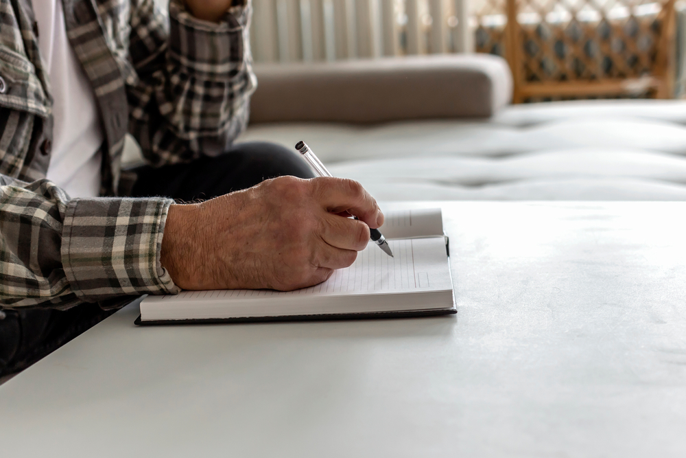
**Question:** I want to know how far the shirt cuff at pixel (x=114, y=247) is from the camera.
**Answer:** 23.6 inches

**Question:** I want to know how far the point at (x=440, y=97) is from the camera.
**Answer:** 64.2 inches

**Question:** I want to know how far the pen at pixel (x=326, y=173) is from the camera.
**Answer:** 25.4 inches

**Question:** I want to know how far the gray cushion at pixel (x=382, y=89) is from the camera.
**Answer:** 65.3 inches

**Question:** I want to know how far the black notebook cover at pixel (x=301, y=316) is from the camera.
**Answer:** 23.0 inches

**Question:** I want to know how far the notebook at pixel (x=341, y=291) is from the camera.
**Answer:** 23.1 inches

